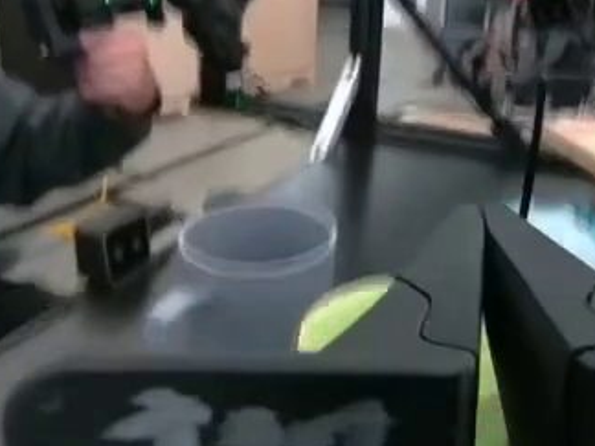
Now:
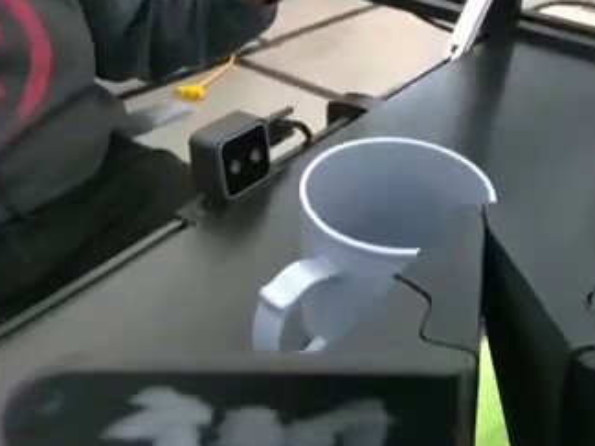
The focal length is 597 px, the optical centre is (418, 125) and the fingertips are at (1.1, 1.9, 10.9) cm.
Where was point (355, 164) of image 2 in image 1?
[232, 226]
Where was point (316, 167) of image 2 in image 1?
[197, 228]
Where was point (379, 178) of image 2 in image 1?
[260, 237]
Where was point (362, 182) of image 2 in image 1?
[239, 241]
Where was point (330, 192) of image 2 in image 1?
[217, 245]
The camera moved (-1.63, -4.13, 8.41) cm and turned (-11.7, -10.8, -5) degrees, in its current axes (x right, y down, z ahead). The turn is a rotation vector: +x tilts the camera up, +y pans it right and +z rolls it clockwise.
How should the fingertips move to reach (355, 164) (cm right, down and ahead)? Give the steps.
Same point in image 1: (232, 226)
Lens distortion: small
With the camera's turn undone = (232, 226) rotated by (11.7, 10.8, 5) degrees = (349, 90)
Shift in y = 90 - 164 = -74 px
Pixels from centre = 90 - 125 = -35 px
Depth = (focal length * move down - pixels from centre * move ahead) / shift = (597 * (-4.13) - (-35) * 8.41) / (-74) = (-2465.61 - (-294.35)) / (-74) = -2171.26 / (-74) = 29.3 cm
Right of the camera = (x - centre x) * depth / focal length = (355 - 418) * 29.3 / 597 = -3.1 cm
Down from the camera = (y - centre y) * depth / focal length = (164 - 125) * 29.3 / 597 = 1.9 cm
From the fingertips = (right, down, depth) - fingertips = (-3.1, 1.9, 29.3) - (1.1, 1.9, 10.9) = (-4.2, 0.0, 18.4) cm
Is that point where the fingertips would close? no
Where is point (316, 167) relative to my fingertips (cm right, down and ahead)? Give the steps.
Same point in image 1: (197, 228)
Lens distortion: small
With the camera's turn undone = (197, 228) rotated by (11.7, 10.8, 5) degrees = (317, 89)
Shift in y = 89 - 167 = -78 px
Pixels from centre = 89 - 125 = -36 px
Depth = (focal length * move down - pixels from centre * move ahead) / shift = (597 * (-4.13) - (-36) * 8.41) / (-78) = (-2465.61 - (-302.76)) / (-78) = -2162.85 / (-78) = 27.7 cm
Right of the camera = (x - centre x) * depth / focal length = (316 - 418) * 27.7 / 597 = -4.7 cm
Down from the camera = (y - centre y) * depth / focal length = (167 - 125) * 27.7 / 597 = 1.9 cm
From the fingertips = (right, down, depth) - fingertips = (-4.7, 1.9, 27.7) - (1.1, 1.9, 10.9) = (-5.8, 0.0, 16.8) cm
Is that point where the fingertips would close? no
